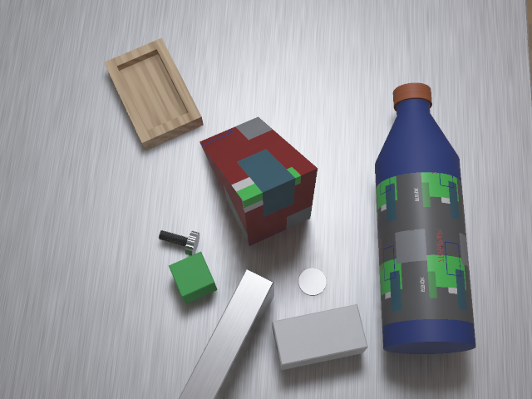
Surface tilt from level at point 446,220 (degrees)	23
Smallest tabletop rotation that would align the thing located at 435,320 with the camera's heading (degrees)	2
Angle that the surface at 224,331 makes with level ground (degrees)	0
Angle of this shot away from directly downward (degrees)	19
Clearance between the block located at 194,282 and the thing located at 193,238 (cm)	0.4
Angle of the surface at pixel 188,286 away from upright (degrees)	90
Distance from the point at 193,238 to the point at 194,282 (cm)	3.6
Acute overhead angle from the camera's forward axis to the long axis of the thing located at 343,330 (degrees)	80
